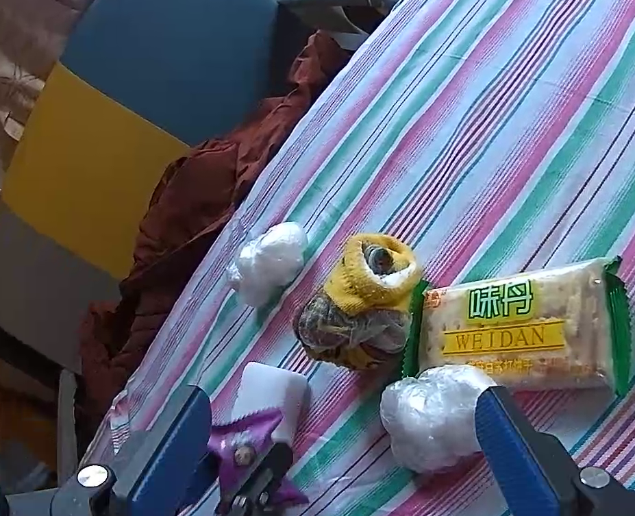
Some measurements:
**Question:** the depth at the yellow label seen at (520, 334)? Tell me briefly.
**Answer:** Somewhere near 15.7 centimeters.

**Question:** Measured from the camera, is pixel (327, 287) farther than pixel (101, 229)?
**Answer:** nope

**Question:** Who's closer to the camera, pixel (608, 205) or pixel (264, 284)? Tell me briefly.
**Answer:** pixel (608, 205)

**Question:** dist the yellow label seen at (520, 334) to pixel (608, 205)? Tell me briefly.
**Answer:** roughly 7.9 centimeters

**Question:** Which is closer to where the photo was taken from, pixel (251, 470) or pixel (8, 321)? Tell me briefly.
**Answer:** Should be pixel (251, 470).

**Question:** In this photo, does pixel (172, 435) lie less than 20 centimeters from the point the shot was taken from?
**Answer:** yep

